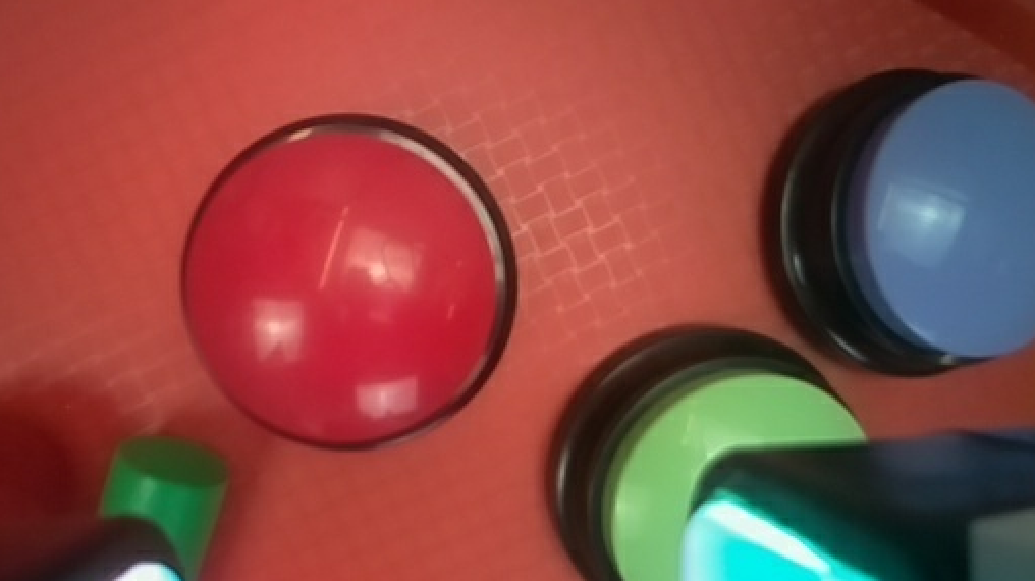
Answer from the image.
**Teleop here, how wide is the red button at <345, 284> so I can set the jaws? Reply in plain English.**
roughly 7.8 cm

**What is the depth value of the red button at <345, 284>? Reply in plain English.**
It's 14.8 cm away.

